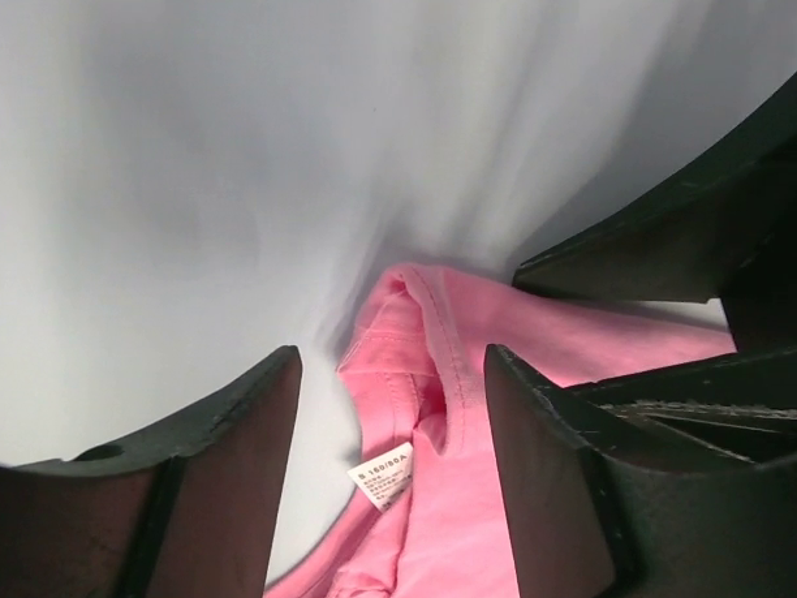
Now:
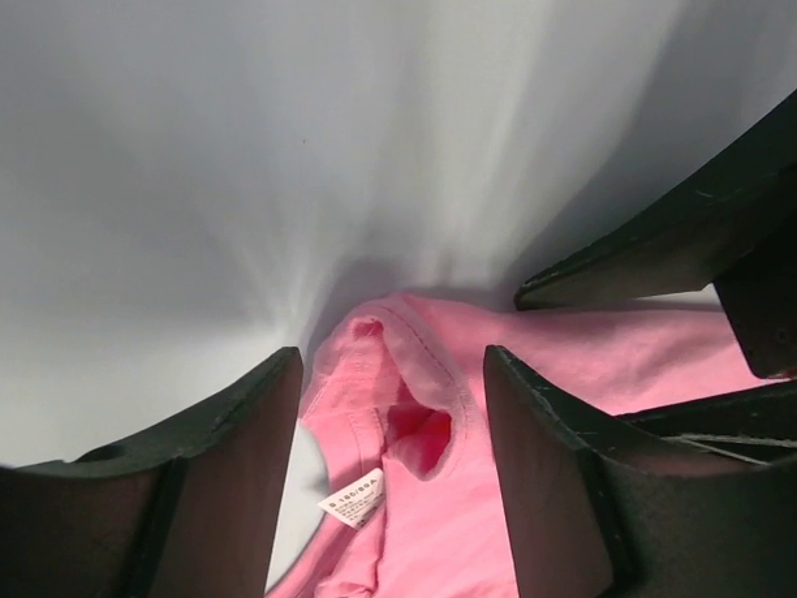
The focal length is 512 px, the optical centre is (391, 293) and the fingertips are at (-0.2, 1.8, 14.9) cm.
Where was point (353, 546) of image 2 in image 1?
[376, 530]
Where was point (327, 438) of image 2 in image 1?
[363, 398]
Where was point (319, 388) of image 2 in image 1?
[358, 342]
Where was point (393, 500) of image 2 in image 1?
[420, 483]
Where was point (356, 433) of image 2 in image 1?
[390, 396]
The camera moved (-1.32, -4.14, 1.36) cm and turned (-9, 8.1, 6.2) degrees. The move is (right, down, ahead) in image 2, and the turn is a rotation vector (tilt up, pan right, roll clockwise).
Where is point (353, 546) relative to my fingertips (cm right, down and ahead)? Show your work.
Same point in image 1: (376, 530)
Lens distortion: small
With the camera's turn undone = (376, 530) rotated by (9, -8.1, -6.2) degrees = (326, 444)
Parallax in y = 444 - 546 = -102 px
Pixels from centre = 444 - 293 = 151 px
Depth = (focal length × move down - pixels from centre × move ahead) / parallax = (512 × (-4.14) - 151 × 1.36) / (-102) = (-2119.68 - 205.36) / (-102) = -2325.04 / (-102) = 22.8 cm
Right of the camera = (x - centre x) × depth / focal length = (353 - 391) × 22.8 / 512 = -1.7 cm
Down from the camera = (y - centre y) × depth / focal length = (546 - 293) × 22.8 / 512 = 11.3 cm
Offset = (right, down, depth) - fingertips = (-1.7, 11.3, 22.8) - (-0.2, 1.8, 14.9) = (-1.5, 9.5, 7.9) cm
Is that point where the fingertips would close? no
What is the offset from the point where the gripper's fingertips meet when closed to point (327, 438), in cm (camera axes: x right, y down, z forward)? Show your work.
Same point in image 1: (363, 398)
Lens distortion: small
With the camera's turn undone = (363, 398) rotated by (9, -8.1, -6.2) degrees = (298, 324)
Parallax in y = 324 - 438 = -114 px
Pixels from centre = 324 - 293 = 31 px
Depth = (focal length × move down - pixels from centre × move ahead) / parallax = (512 × (-4.14) - 31 × 1.36) / (-114) = (-2119.68 - 42.16) / (-114) = -2161.84 / (-114) = 19.0 cm
Right of the camera = (x - centre x) × depth / focal length = (327 - 391) × 19.0 / 512 = -2.4 cm
Down from the camera = (y - centre y) × depth / focal length = (438 - 293) × 19.0 / 512 = 5.4 cm
Offset = (right, down, depth) - fingertips = (-2.4, 5.4, 19.0) - (-0.2, 1.8, 14.9) = (-2.2, 3.6, 4.1) cm
Is that point where the fingertips would close? no
